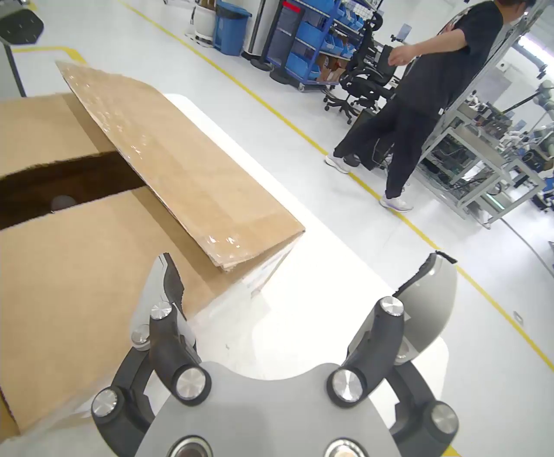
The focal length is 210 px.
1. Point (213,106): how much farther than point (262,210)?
67.1 inches
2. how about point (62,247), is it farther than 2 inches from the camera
yes
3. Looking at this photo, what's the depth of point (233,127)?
71.2 inches
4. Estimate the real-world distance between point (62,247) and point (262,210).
6.1 inches
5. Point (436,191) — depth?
97.0 inches
